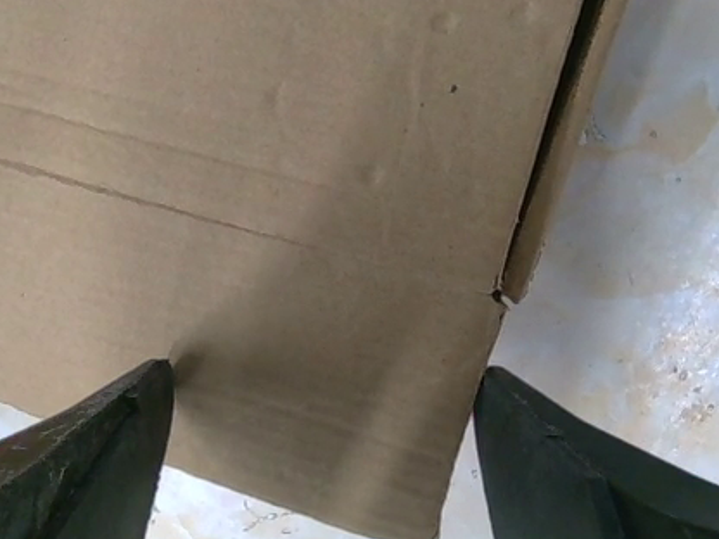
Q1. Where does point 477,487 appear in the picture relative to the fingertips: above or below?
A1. below

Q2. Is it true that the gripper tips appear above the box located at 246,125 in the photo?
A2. no

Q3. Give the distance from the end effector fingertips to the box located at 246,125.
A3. about 2.2in

